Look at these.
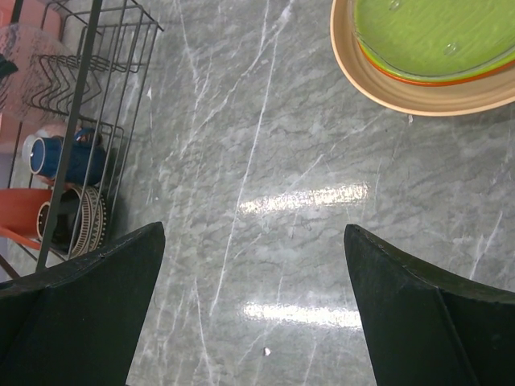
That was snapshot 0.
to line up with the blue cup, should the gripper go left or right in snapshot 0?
left
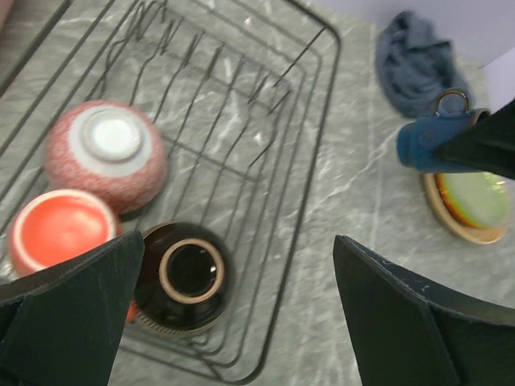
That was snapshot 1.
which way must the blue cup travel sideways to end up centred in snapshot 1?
left
